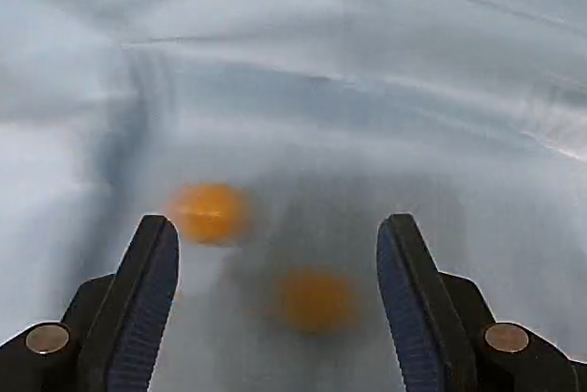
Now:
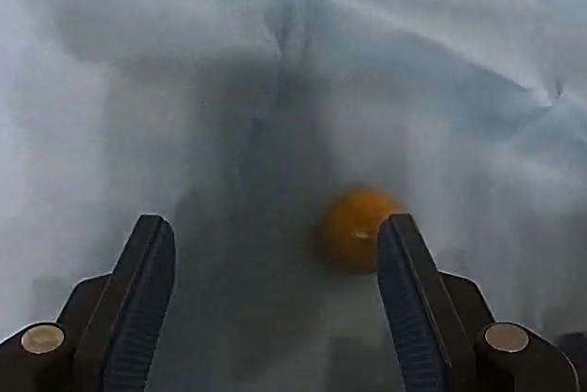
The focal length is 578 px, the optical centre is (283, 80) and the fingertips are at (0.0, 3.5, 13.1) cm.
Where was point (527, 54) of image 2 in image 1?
[344, 54]
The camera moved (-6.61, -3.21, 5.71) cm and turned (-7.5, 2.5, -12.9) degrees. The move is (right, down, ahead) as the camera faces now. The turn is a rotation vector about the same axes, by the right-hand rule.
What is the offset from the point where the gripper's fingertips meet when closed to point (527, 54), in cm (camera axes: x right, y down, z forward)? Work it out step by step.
Same point in image 1: (344, 54)
Lens distortion: significant, but it mostly cancels in the depth
With the camera's turn undone = (344, 54) rotated by (7.5, -2.5, 12.9) degrees = (332, -10)
Disparity in x = 332 - 527 = -195 px
Pixels from centre = 332 - 283 = 49 px
Depth = (focal length * move right - pixels from centre * move ahead) / disparity = (578 * (-6.61) - 49 * 5.71) / (-195) = (-3820.58 - 279.79) / (-195) = -4100.37 / (-195) = 21.0 cm
Right of the camera ≈ 9.5 cm
Down from the camera ≈ -1.0 cm
From the fingertips = (right, down, depth) - fingertips = (9.5, -1.0, 21.0) - (0.0, 3.5, 13.1) = (9.5, -4.5, 7.9) cm
Between the fingers? no
